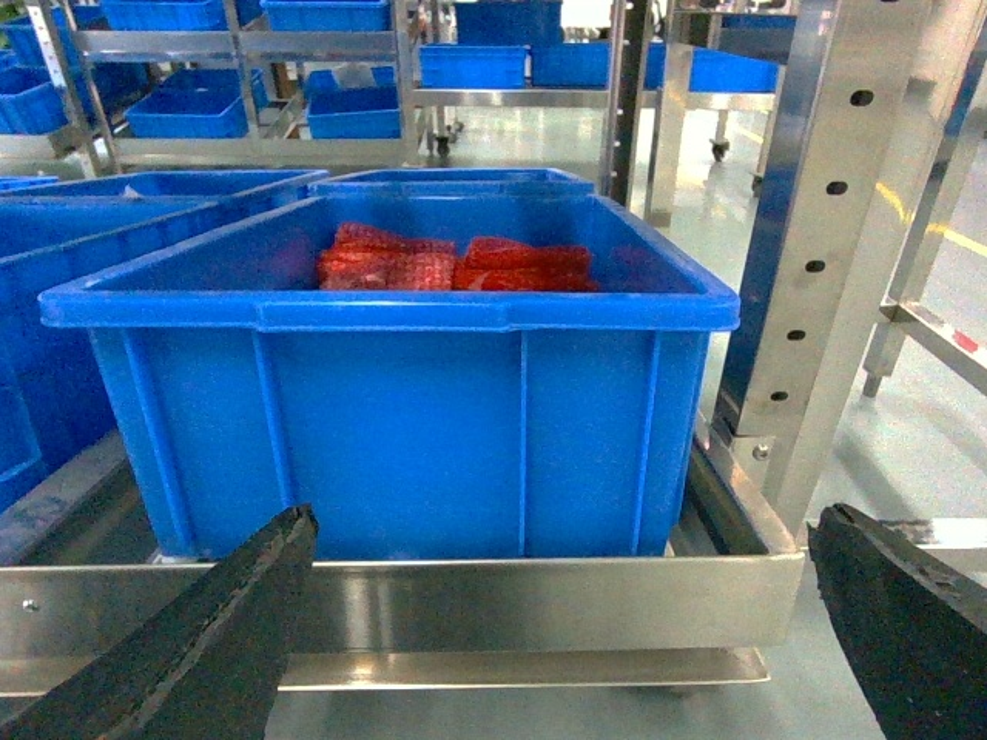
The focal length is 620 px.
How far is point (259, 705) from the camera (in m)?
0.083
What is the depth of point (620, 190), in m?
1.004
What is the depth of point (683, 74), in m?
0.943
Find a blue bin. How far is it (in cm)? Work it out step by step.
Pixel: (448, 424)
Endpoints: (104, 376), (700, 376)
Apparent size = 700 − 104 = 596 px
True size ≈ 31.6 cm
Distance from the camera = focal length × true size / apparent size = 620 × 31.6 / 596 = 32.9 cm
